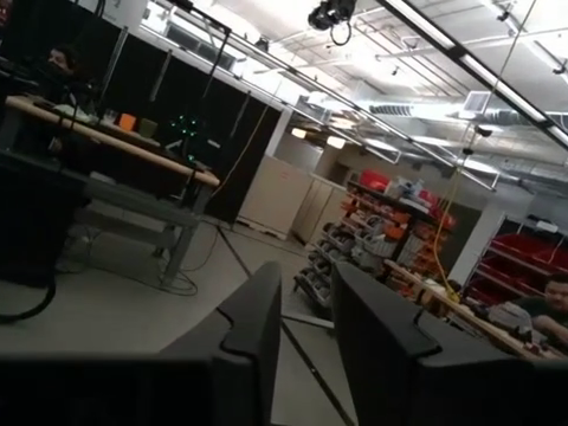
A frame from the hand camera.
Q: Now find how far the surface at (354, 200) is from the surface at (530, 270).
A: 288 centimetres
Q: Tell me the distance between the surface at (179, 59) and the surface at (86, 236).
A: 284 centimetres
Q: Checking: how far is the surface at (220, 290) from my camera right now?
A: 346 centimetres
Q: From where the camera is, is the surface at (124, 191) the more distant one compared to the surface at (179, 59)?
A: no
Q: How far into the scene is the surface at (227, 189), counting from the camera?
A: 580 centimetres
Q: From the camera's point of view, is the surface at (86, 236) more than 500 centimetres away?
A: no
